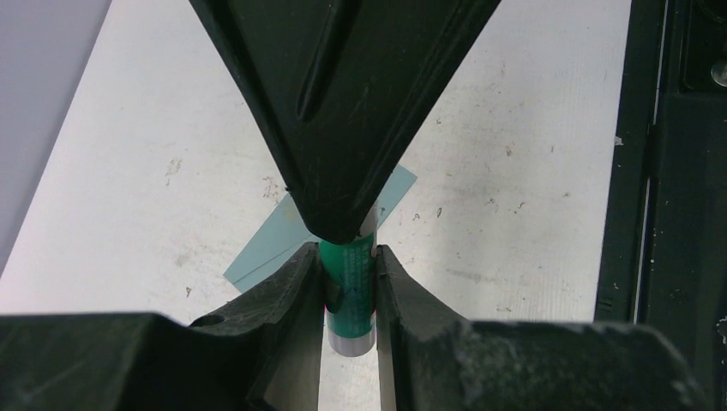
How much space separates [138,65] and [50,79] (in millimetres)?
116

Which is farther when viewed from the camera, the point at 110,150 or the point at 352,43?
the point at 110,150

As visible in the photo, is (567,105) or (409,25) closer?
(409,25)

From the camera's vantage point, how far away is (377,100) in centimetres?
7.9

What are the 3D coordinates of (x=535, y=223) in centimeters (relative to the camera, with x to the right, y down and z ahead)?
(17.3, 1.4, 36.8)

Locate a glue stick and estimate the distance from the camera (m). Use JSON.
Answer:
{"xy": [350, 296], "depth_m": 0.124}

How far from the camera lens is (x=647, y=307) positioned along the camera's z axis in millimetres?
332

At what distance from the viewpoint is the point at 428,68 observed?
72mm

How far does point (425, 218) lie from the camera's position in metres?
0.391

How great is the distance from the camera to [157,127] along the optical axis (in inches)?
19.24

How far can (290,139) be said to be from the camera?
0.086 metres

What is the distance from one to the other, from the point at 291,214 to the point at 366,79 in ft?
1.167

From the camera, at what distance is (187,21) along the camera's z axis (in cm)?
51.8

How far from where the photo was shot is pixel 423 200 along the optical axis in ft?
1.297

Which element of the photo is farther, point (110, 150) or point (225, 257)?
point (110, 150)

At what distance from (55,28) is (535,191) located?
2.119ft

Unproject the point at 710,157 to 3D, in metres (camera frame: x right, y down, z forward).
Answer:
(0.329, -0.050, 0.346)

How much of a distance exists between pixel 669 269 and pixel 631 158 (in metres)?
0.110
